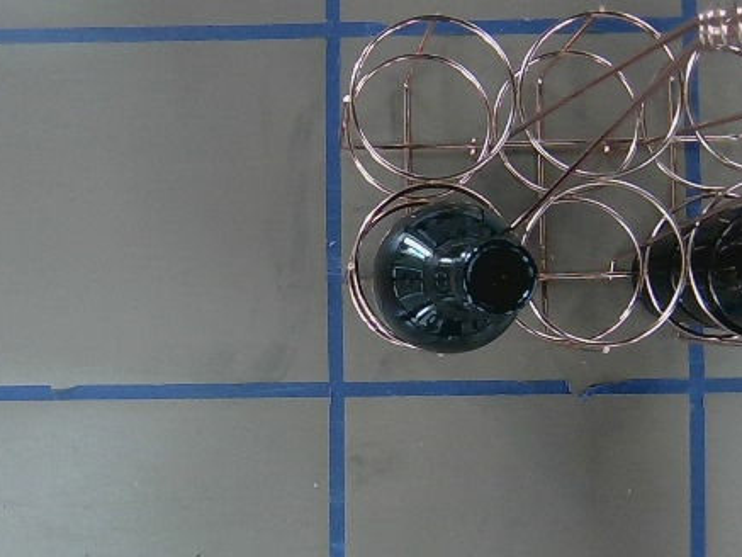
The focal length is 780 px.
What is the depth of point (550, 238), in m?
0.519
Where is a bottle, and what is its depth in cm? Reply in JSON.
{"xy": [455, 275], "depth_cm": 27.8}
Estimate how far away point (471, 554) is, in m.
0.520
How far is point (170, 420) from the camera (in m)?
0.523
